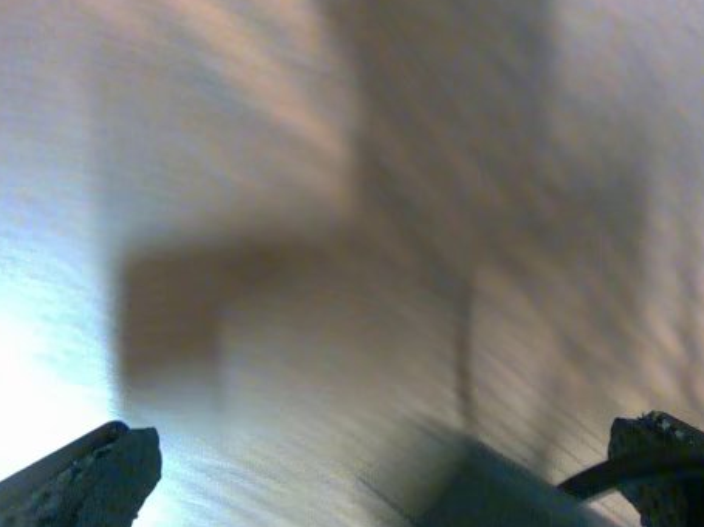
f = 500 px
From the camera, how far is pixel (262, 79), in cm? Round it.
roughly 13 cm
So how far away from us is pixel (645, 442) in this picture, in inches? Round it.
roughly 3 in
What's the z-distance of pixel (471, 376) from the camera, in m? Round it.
roughly 0.15 m
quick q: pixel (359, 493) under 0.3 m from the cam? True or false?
true
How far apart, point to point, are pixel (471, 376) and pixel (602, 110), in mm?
roughly 96 mm
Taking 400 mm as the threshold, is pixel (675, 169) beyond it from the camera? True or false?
false
